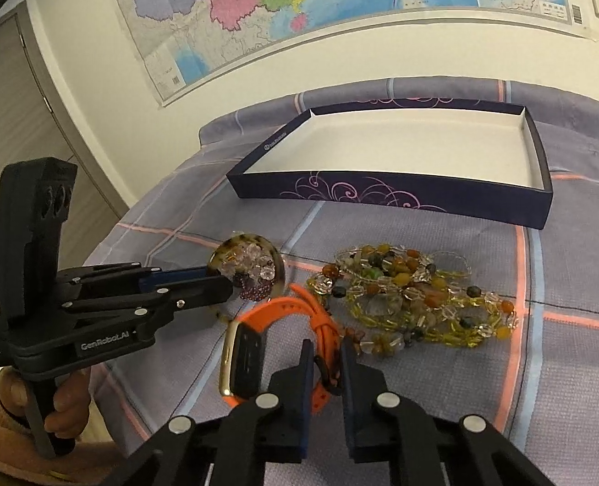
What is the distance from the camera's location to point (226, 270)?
19.4 centimetres

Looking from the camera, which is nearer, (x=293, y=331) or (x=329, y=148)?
(x=293, y=331)

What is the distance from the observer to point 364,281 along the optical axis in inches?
5.97

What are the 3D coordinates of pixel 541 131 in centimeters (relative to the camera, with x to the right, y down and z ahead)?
(27.1, -14.4, 21.6)

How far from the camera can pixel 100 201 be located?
115.9 cm

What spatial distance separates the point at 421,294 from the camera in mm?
129

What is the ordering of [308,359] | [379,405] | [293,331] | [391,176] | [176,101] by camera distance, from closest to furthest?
[379,405] → [308,359] → [293,331] → [391,176] → [176,101]

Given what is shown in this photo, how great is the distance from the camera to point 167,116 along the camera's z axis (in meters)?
0.712

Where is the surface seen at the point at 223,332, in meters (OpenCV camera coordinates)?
(-0.052, 0.058, 0.175)

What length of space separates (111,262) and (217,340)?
0.926ft

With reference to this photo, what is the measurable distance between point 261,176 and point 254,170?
59 millimetres

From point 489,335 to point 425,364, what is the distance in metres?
0.036

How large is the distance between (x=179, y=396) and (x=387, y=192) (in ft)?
0.666

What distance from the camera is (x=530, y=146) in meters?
0.193

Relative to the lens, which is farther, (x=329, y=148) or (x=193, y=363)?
(x=329, y=148)

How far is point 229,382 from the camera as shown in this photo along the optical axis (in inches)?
4.77

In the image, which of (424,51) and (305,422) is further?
(424,51)

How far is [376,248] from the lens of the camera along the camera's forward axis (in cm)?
17.4

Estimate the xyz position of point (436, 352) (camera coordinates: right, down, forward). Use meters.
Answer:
(0.065, 0.051, 0.116)

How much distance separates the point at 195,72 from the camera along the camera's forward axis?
1.796 feet

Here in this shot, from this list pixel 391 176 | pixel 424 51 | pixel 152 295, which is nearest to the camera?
pixel 152 295

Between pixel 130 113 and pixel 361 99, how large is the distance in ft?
2.752

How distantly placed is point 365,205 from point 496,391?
0.542ft
